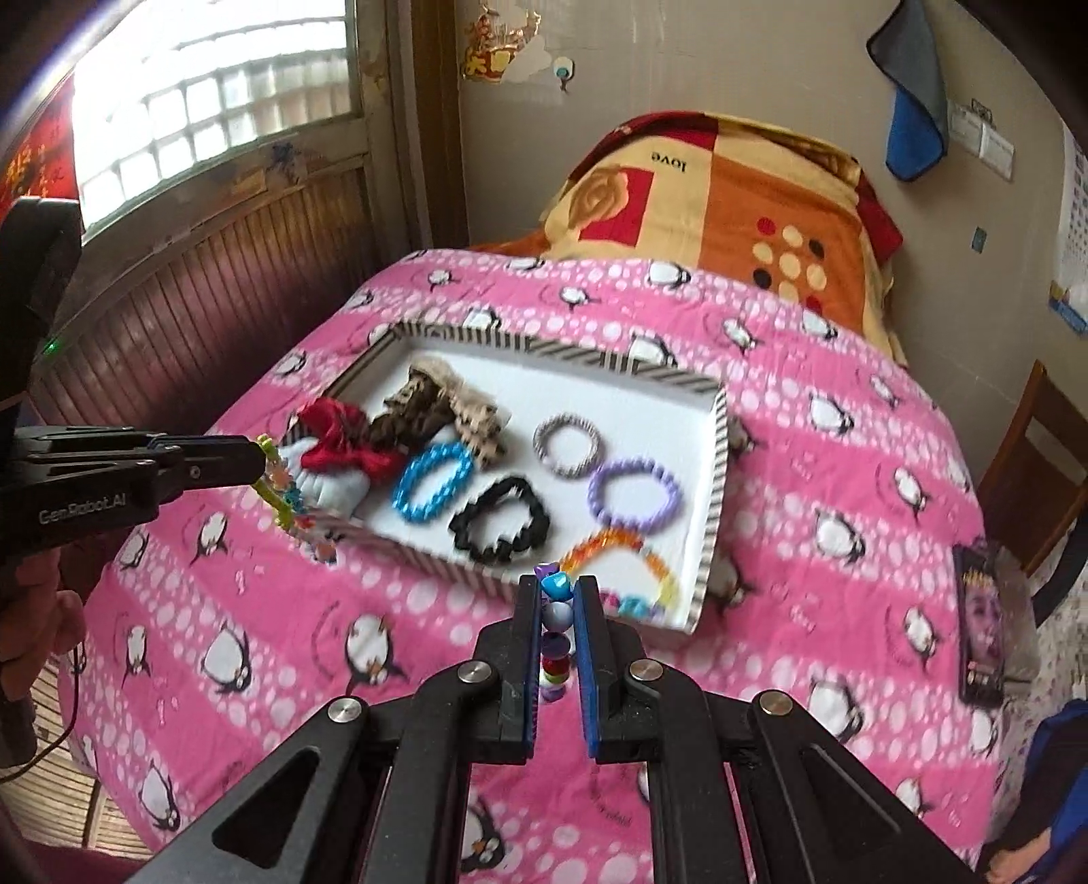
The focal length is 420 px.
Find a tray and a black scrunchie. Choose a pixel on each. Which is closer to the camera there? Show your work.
Tray: at (647, 409), depth ≈ 35.6 cm
Black scrunchie: at (534, 532), depth ≈ 26.7 cm
Depths: 26.7 < 35.6
Closer to the camera: black scrunchie
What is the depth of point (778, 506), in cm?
29.5
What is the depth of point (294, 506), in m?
0.165
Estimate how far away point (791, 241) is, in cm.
43.1
